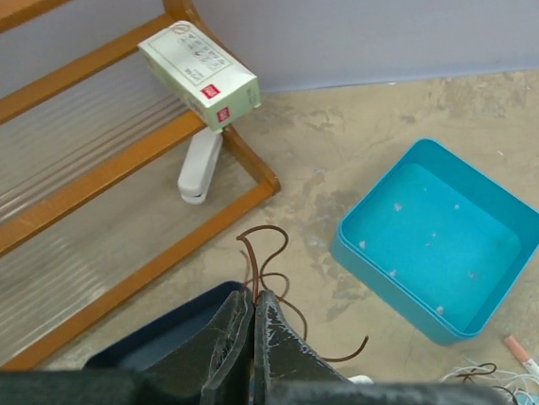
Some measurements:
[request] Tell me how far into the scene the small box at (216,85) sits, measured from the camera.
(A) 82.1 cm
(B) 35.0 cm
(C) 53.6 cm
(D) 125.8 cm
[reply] B
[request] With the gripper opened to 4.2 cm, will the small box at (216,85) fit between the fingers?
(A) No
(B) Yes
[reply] A
